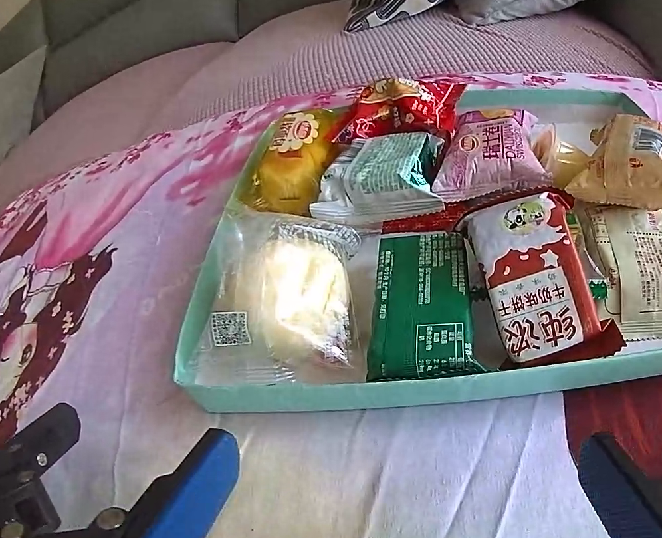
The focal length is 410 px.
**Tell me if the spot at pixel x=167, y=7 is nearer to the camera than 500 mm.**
no

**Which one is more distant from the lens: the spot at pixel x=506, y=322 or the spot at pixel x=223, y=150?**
the spot at pixel x=223, y=150

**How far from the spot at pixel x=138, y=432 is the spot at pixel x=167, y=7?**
1101 mm

